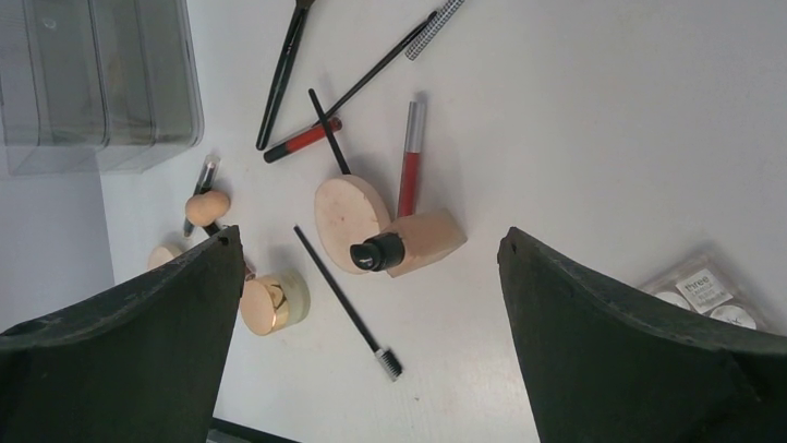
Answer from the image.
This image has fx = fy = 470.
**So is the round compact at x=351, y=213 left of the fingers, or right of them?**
left

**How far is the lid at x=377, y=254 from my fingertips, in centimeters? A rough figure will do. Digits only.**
15

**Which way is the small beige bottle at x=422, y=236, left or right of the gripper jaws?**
right

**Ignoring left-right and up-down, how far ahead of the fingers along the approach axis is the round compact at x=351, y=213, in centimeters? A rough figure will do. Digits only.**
15

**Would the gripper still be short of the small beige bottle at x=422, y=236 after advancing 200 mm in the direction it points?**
No.

